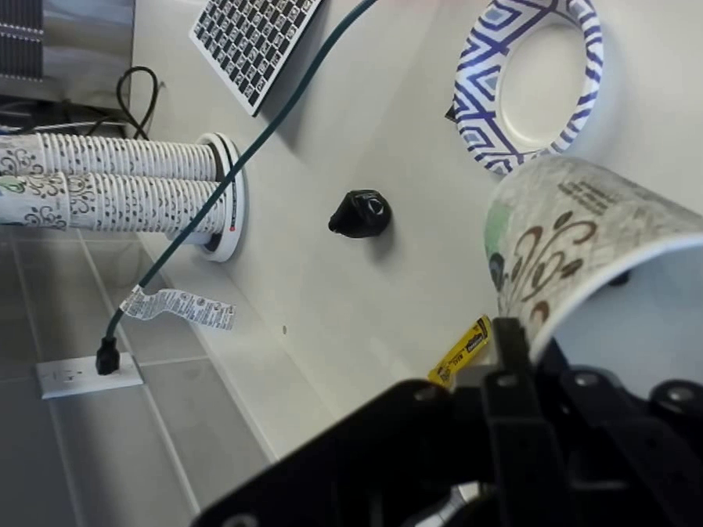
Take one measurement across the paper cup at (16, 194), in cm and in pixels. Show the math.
Real size: about 7.4 cm
Endpoints: (15, 176), (18, 224)
Size in pixels = sqrt((18 - 15)^2 + (224 - 176)^2) = 48 px
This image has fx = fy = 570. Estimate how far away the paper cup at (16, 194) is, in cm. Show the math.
Distance from the camera = focal length * real size / size in pixels = 570 * 7.4 / 48 = 87.9 cm
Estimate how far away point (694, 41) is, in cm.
39.3
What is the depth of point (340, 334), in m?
0.796
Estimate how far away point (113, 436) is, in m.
0.698
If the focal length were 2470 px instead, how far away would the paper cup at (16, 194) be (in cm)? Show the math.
Distance from the camera = focal length * real size / size in pixels = 2470 * 7.4 / 48 = 380.8 cm
